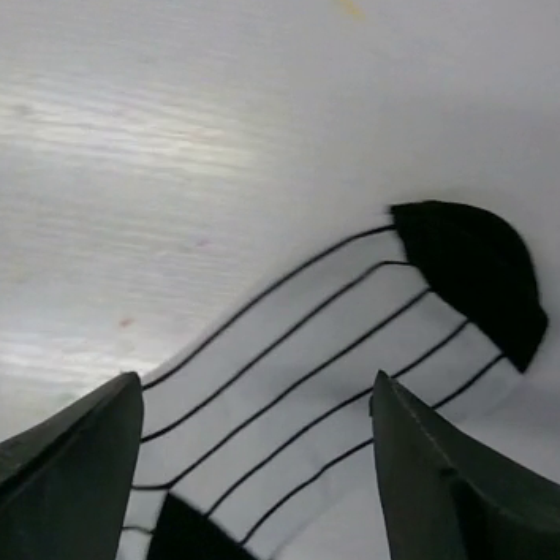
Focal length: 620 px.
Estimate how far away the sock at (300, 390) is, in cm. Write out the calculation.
Actual span ≈ 7.9 cm
Edge pixels: (237, 311), (370, 476)
Apparent span = √((370 − 237)² + (476 − 311)²) = 212 px
Depth = focal length × actual span / apparent span = 620 × 7.9 / 212 = 23.1 cm
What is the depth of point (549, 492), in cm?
8.1
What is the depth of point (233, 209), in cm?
22.3
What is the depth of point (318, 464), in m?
0.23
